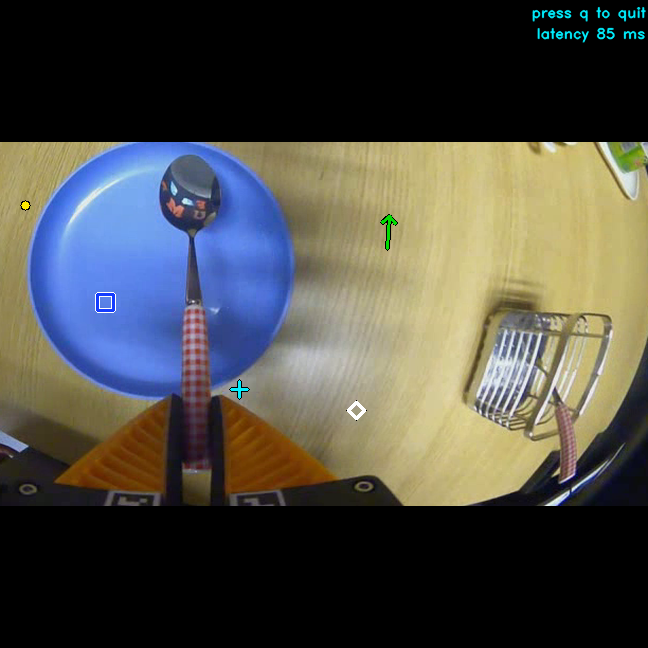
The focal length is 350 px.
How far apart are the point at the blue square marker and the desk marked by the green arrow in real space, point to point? around 23.5 centimeters
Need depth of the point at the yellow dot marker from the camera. around 20.6 centimeters
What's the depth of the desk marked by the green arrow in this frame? around 25.9 centimeters
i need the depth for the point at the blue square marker around 22.4 centimeters
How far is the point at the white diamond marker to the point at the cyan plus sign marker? around 9.5 centimeters
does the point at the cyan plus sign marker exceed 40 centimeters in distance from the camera no
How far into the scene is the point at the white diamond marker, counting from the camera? around 27.5 centimeters
